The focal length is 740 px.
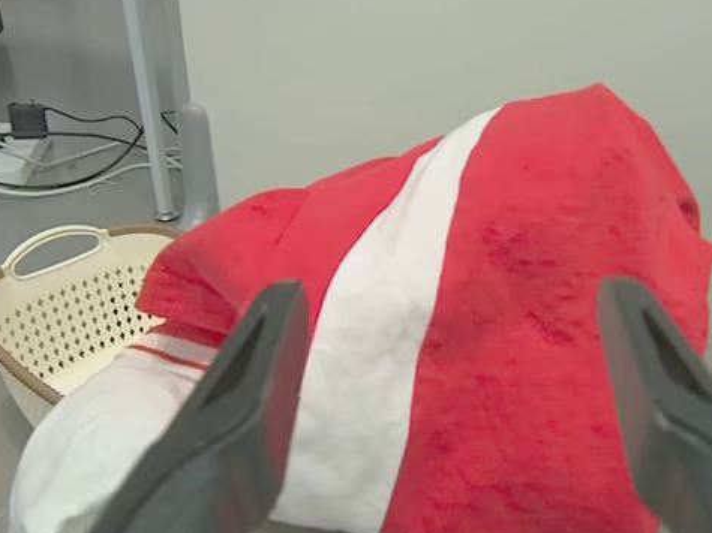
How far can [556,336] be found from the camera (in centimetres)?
22.5

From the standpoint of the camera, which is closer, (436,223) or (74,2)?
(436,223)

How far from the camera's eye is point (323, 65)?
0.895 meters

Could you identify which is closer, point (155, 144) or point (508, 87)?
point (508, 87)

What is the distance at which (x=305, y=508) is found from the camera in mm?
228

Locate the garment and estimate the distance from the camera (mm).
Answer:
(499, 321), 226 mm

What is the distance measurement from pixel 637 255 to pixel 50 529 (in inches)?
8.17

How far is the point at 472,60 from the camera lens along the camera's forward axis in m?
0.804

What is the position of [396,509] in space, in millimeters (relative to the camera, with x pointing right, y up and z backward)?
(13, -74, -225)

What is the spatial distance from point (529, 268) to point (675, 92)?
1.945 feet

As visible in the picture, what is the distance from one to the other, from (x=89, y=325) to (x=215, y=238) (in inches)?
26.64

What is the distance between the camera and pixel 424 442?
221mm

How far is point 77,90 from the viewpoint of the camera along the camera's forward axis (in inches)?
74.52

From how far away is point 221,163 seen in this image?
1.040 metres

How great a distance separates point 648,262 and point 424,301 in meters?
0.071

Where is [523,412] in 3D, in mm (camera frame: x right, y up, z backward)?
(51, -44, -218)

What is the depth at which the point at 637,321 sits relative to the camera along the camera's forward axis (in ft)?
0.291
